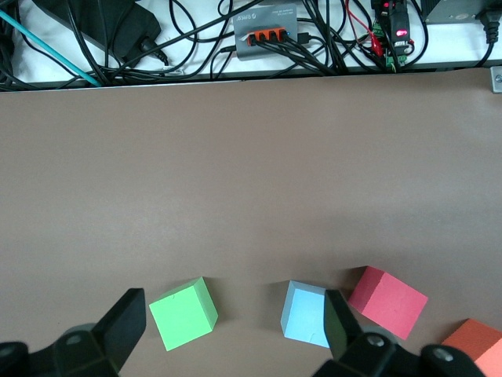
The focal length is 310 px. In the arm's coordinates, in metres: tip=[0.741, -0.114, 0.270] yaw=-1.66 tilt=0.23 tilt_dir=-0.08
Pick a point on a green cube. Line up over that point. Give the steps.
Green cube: at (185, 316)
Going straight down, the gripper lands at: (247, 263)
Offset right in the image: about -0.074 m
Offset up in the image: about -0.057 m
Image right, in the arm's axes = (cos(yaw), sin(yaw)) = (cos(-1.66), sin(-1.66)) = (-0.089, -0.996)
Image up, in the arm's axes = (-sin(yaw), cos(yaw)) = (0.996, -0.089)
Move = offset right * image right + offset up * image up = -0.074 * (-0.089, -0.996) + (-0.057) * (0.996, -0.089) = (-0.050, 0.079) m
Target = tip + move = (0.741, -0.114) + (-0.050, 0.079) = (0.691, -0.035) m
Distance to move = sqrt((-0.050)^2 + 0.079^2) = 0.093 m
Lined up to begin with (within 0.02 m)? 0.093 >= 0.02, so no
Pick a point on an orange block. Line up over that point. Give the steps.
Orange block: at (474, 338)
Going straight down, the gripper lands at: (247, 263)
Offset right in the image: about 0.294 m
Offset up in the image: about -0.096 m
Image right, in the arm's axes = (cos(yaw), sin(yaw)) = (cos(-1.66), sin(-1.66)) = (-0.089, -0.996)
Image up, in the arm's axes = (-sin(yaw), cos(yaw)) = (0.996, -0.089)
Move = offset right * image right + offset up * image up = 0.294 * (-0.089, -0.996) + (-0.096) * (0.996, -0.089) = (-0.122, -0.284) m
Target = tip + move = (0.741, -0.114) + (-0.122, -0.284) = (0.619, -0.398) m
Distance to move = sqrt((-0.122)^2 + (-0.284)^2) = 0.309 m
Lined up to begin with (within 0.02 m)? 0.309 >= 0.02, so no
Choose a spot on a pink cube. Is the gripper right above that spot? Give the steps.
Pink cube: at (380, 298)
Going straight down, the gripper lands at: (247, 263)
Offset right in the image: about 0.164 m
Offset up in the image: about -0.039 m
Image right, in the arm's axes = (cos(yaw), sin(yaw)) = (cos(-1.66), sin(-1.66)) = (-0.089, -0.996)
Image up, in the arm's axes = (-sin(yaw), cos(yaw)) = (0.996, -0.089)
Move = offset right * image right + offset up * image up = 0.164 * (-0.089, -0.996) + (-0.039) * (0.996, -0.089) = (-0.053, -0.160) m
Target = tip + move = (0.741, -0.114) + (-0.053, -0.160) = (0.688, -0.274) m
Distance to move = sqrt((-0.053)^2 + (-0.160)^2) = 0.169 m
Lined up (within 0.02 m)? 0.169 >= 0.02, so no
